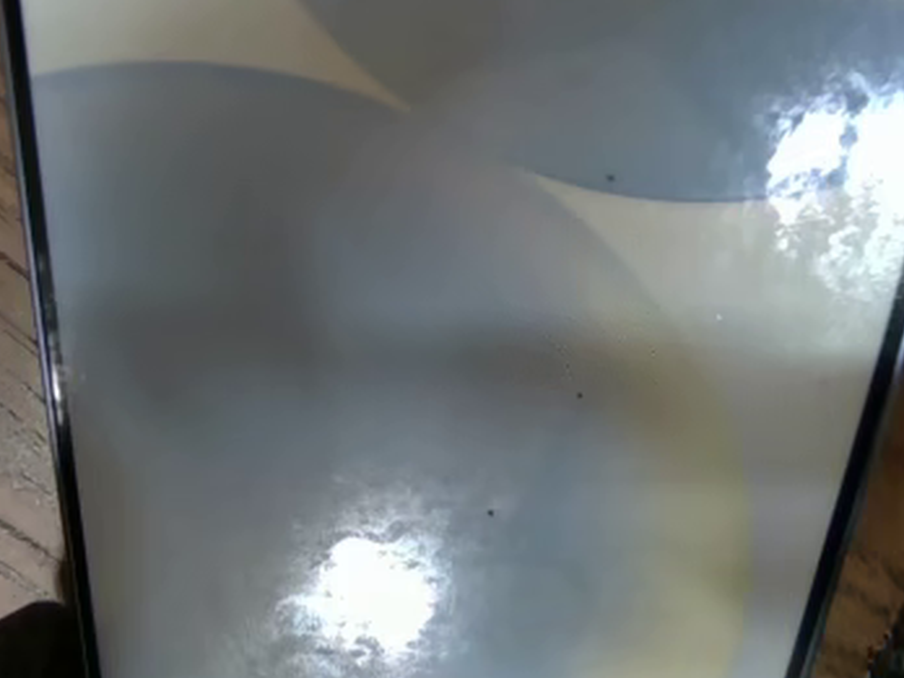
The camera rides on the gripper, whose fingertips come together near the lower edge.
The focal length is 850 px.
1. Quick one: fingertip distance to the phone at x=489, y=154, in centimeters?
5.6
